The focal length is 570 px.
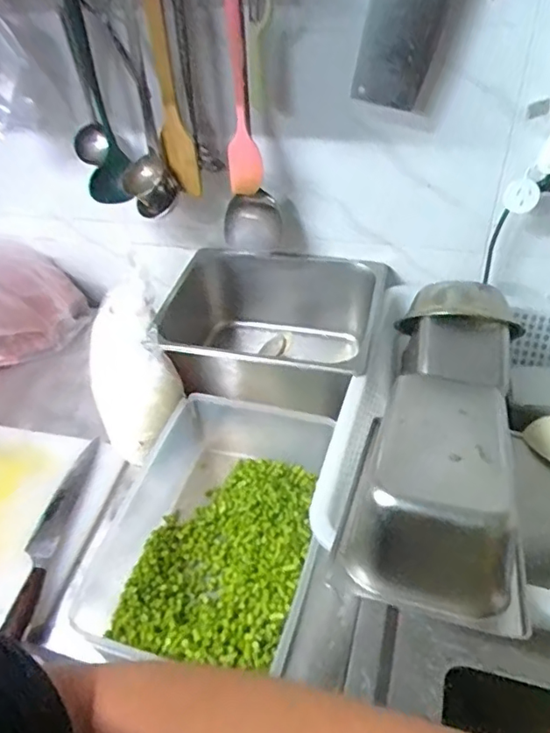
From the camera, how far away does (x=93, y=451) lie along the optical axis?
0.871 meters

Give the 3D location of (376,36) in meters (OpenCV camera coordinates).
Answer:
(0.123, -0.403, 0.704)

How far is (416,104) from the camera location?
0.749 meters

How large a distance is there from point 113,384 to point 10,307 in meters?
0.282

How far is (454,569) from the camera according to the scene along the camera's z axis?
49.9 cm

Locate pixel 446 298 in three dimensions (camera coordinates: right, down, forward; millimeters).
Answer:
(240, -96, 816)

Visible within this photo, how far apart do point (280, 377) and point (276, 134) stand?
1.172 ft

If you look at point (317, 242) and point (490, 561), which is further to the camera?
point (317, 242)

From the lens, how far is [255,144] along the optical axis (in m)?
0.835

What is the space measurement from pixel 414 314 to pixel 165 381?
1.166ft

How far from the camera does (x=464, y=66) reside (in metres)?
0.725

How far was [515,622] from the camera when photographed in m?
0.490

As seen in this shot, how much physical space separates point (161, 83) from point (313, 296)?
1.395 feet

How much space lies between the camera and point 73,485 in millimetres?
826

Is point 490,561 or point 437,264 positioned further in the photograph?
point 437,264

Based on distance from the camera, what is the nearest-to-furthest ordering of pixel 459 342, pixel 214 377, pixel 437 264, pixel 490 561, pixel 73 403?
pixel 490 561 → pixel 459 342 → pixel 214 377 → pixel 437 264 → pixel 73 403

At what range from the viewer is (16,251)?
0.990 metres

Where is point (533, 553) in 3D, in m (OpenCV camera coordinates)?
(0.305, 0.221, 0.690)

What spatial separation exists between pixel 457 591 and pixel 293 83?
26.49 inches

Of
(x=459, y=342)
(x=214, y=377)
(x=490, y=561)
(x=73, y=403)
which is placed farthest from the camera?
(x=73, y=403)

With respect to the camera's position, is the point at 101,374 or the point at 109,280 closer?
the point at 101,374

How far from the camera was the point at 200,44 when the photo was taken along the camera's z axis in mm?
769

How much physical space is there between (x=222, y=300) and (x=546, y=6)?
63.3 cm
